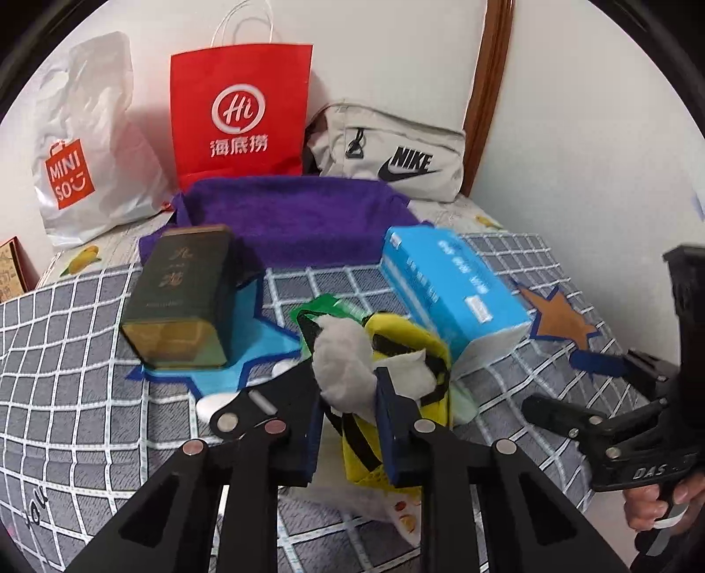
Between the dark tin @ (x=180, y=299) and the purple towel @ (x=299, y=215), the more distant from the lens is the purple towel.
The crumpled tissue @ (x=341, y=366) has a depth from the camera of 10.1 centimeters.
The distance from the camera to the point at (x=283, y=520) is 12.4 centimeters.
